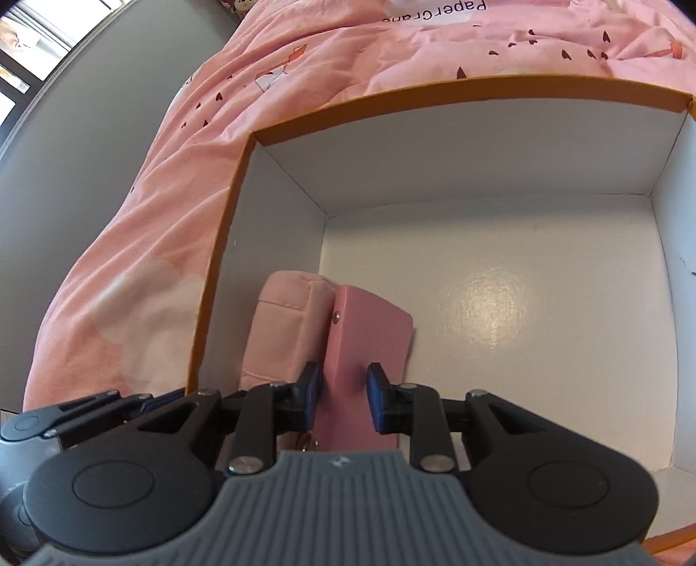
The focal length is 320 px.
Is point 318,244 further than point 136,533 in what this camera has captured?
Yes

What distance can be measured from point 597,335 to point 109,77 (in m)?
1.700

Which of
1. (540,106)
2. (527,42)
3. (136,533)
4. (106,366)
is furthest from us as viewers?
(527,42)

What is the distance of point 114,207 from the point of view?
3.626 ft

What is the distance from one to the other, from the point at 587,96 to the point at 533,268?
126 mm

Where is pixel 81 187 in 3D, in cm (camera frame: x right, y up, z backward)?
(-104.4, 42.5, -94.8)

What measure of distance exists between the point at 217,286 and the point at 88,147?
1363 mm

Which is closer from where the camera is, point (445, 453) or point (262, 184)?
point (445, 453)

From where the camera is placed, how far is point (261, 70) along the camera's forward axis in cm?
38.9

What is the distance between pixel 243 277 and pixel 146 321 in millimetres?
103

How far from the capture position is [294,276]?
0.175m

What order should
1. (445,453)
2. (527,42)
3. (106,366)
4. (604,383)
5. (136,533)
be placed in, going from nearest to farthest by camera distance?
(136,533)
(445,453)
(604,383)
(106,366)
(527,42)

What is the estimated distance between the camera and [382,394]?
10.2 cm

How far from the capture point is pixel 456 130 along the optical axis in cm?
17.3

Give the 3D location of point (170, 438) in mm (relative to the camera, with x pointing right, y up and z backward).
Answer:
(-38, -32, -61)

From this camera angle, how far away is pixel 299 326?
6.74 inches

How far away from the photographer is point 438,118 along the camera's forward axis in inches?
6.54

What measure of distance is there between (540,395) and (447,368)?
0.068 metres

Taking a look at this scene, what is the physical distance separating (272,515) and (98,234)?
1.445m

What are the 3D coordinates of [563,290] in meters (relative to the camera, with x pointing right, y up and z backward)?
(0.154, 0.003, -0.189)

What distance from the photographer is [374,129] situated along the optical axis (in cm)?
18.3

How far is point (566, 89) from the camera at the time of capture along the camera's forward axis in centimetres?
11.8

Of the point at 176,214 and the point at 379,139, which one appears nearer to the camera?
the point at 379,139
